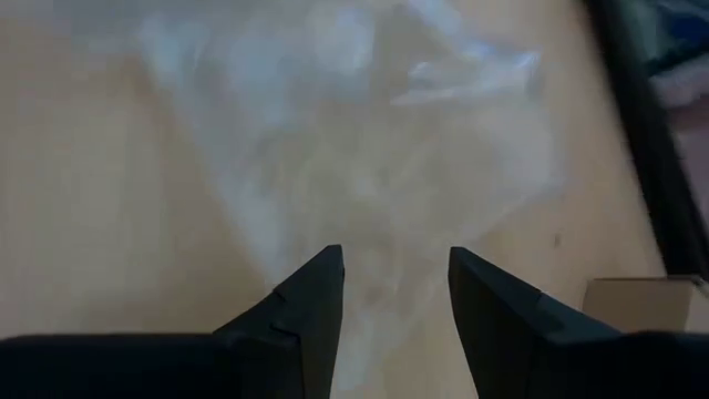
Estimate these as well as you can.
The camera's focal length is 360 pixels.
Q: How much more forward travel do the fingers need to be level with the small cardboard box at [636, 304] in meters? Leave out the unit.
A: 0.054
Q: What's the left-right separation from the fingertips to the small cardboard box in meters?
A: right by 0.129
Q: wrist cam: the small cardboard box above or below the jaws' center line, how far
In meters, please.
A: down by 0.056
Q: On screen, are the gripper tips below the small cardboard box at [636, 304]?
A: no
